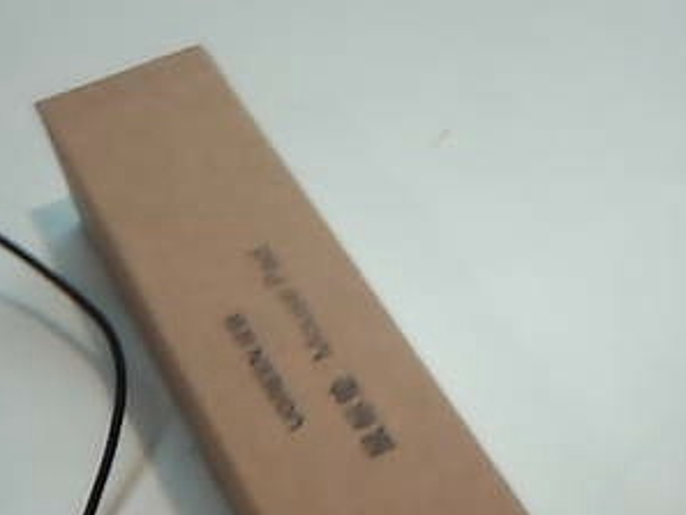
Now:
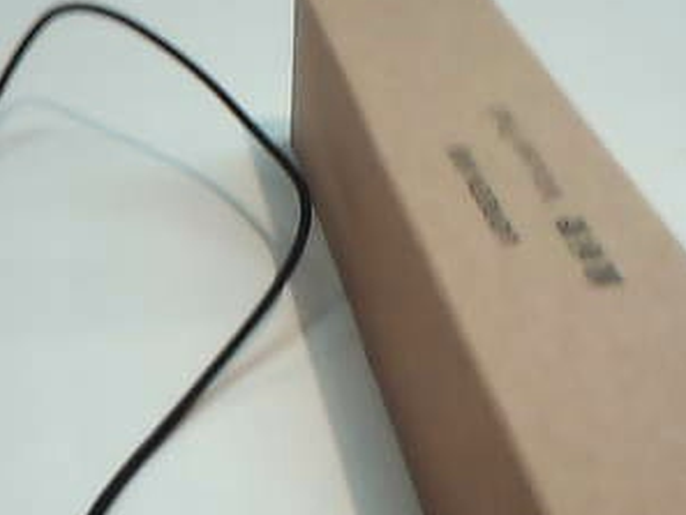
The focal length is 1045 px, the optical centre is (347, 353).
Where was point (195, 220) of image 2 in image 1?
[18, 355]
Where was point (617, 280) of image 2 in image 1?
[390, 446]
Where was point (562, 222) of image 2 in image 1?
[336, 388]
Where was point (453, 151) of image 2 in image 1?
[228, 320]
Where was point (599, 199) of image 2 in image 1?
[362, 346]
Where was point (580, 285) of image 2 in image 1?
[360, 460]
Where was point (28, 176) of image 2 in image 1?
out of view
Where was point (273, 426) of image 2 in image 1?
out of view
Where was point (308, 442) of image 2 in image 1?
out of view
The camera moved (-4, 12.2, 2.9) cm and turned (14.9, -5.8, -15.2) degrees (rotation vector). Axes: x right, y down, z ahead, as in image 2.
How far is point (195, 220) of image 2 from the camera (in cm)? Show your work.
In image 1: (18, 355)
Lens distortion: small
Without the rotation = (18, 355) rotated by (-14.9, 5.8, 15.2) degrees = (99, 552)
Parallax in y = 552 − 220 = 332 px
Pixels from centre = 552 − 353 = 199 px
Depth = (focal length × move down − pixels from centre × move ahead) / parallax = (1045 × 12.2 − 199 × 2.9) / 332 = (12749 − 577.1) / 332 = 12171.9 / 332 = 36.7 cm
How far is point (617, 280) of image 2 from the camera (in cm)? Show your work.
In image 1: (390, 446)
Lens distortion: small
Without the rotation = (390, 446) rotated by (-14.9, 5.8, 15.2) degrees = (436, 755)
Parallax in y = 755 − 280 = 475 px
Pixels from centre = 755 − 353 = 402 px
Depth = (focal length × move down − pixels from centre × move ahead) / parallax = (1045 × 12.2 − 402 × 2.9) / 475 = (12749 − 1165.8) / 475 = 11583.2 / 475 = 24.4 cm
